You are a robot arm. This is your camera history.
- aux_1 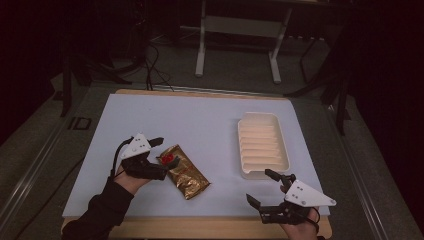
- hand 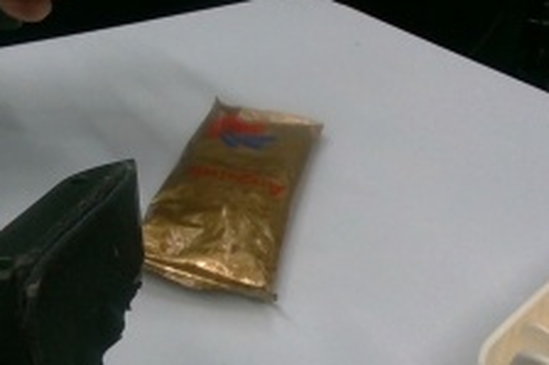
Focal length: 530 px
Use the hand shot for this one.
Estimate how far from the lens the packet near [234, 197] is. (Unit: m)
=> 0.331
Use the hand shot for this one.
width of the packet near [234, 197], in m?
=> 0.083
